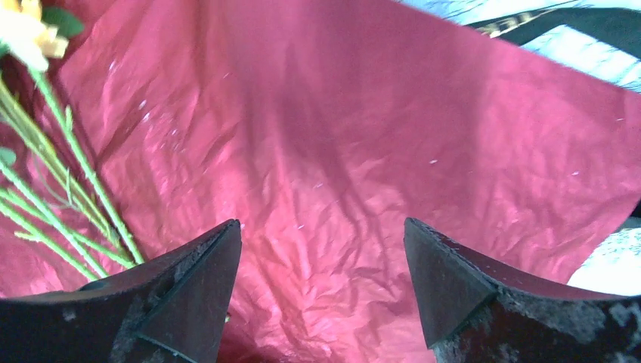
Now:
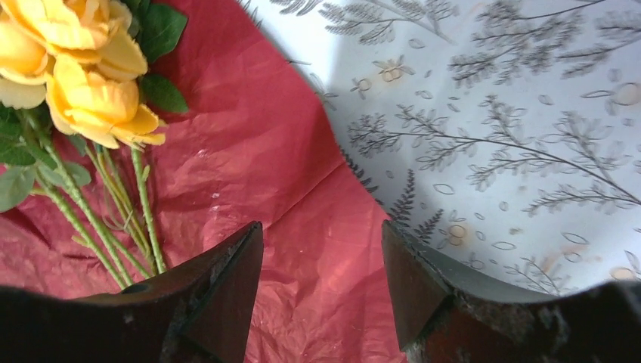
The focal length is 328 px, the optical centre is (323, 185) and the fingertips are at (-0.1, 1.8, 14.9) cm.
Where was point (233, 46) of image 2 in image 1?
out of view
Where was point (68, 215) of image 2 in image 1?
[6, 209]
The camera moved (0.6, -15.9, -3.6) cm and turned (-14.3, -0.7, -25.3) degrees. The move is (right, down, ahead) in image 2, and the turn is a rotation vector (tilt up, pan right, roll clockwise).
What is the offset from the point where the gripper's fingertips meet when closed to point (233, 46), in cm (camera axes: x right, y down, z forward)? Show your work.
Same point in image 1: out of view, so can't triangulate
Depth ≈ 17.4 cm
Right of the camera = (x - centre x) * depth / focal length = (233 - 323) * 17.4 / 328 = -4.8 cm
Down from the camera = (y - centre y) * depth / focal length = (46 - 185) * 17.4 / 328 = -7.4 cm
From the fingertips = (right, down, depth) - fingertips = (-4.8, -7.4, 17.4) - (-0.1, 1.8, 14.9) = (-4.7, -9.2, 2.5) cm
Would the fingertips close on that exact spot? no
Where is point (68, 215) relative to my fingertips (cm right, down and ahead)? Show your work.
Same point in image 1: (6, 209)
Lens distortion: small
With the camera's turn undone = (6, 209) rotated by (14.3, 0.7, 25.3) degrees = (32, -17)
Disparity in y = -17 - 215 = -232 px
Pixels from centre = -17 - 185 = -202 px
Depth = (focal length * move down - pixels from centre * move ahead) / disparity = (328 * (-15.9) - (-202) * (-3.6)) / (-232) = (-5215.2 - 727.2) / (-232) = -5942.4 / (-232) = 25.6 cm
Right of the camera ≈ -20.2 cm
Down from the camera ≈ 2.4 cm
From the fingertips = (right, down, depth) - fingertips = (-20.2, 2.4, 25.6) - (-0.1, 1.8, 14.9) = (-20.1, 0.6, 10.7) cm
Would the fingertips close on that exact spot? no
